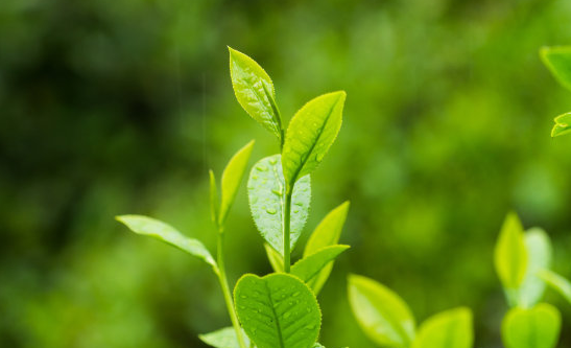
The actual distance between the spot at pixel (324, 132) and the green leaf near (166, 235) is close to 0.080 metres.
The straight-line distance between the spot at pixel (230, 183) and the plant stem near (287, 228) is 0.055 metres.
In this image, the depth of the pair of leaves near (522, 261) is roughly 0.458 metres.
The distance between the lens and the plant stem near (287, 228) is 0.352 metres.
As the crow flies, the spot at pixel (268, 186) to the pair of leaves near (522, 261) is 0.134 metres.
